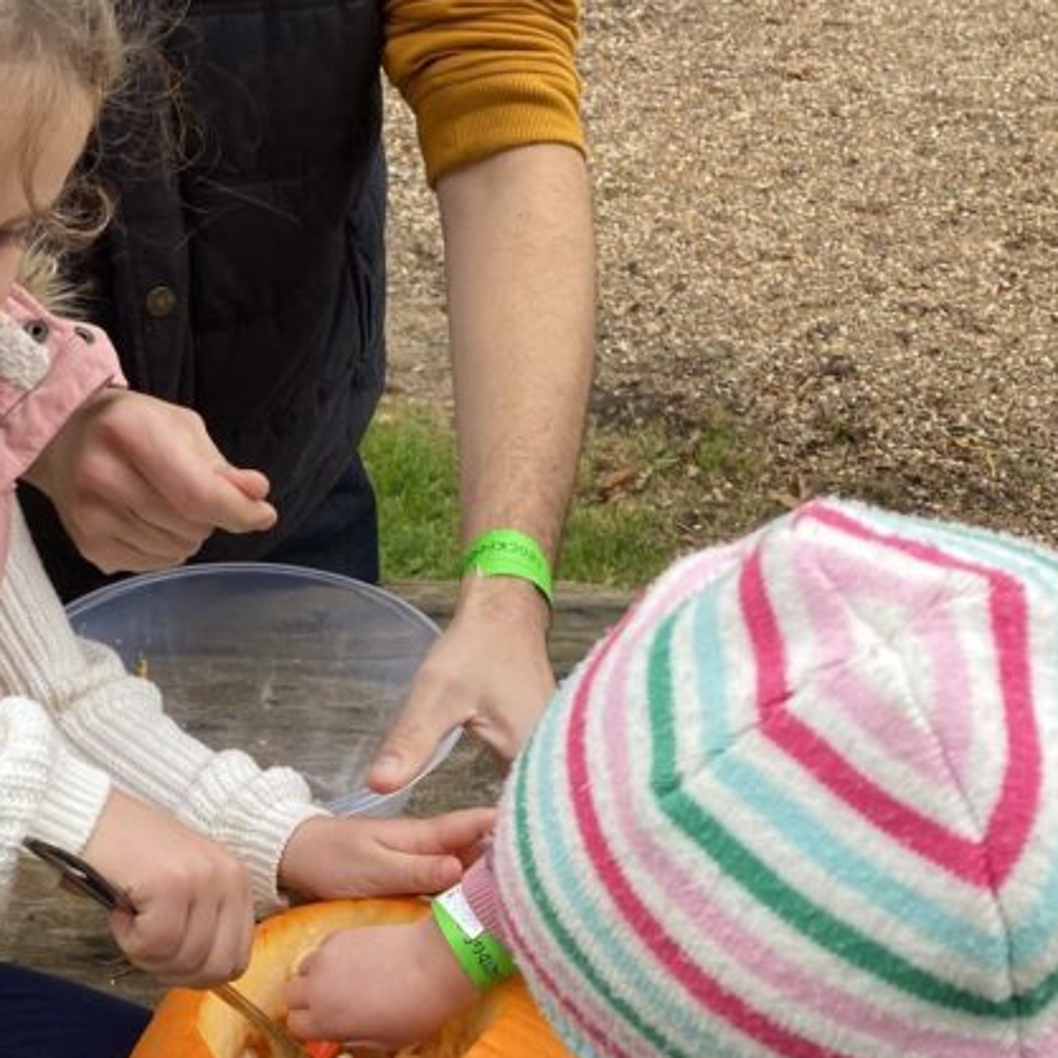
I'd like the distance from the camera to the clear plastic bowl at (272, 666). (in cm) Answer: Close to 205.8 centimetres.
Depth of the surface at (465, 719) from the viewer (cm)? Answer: The camera is 172.5 centimetres from the surface at (465, 719).
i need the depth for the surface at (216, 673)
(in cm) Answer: 206.3 centimetres or so.
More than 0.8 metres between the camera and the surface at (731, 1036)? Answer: Yep.
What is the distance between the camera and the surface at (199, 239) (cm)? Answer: Estimated at 202.6 centimetres.
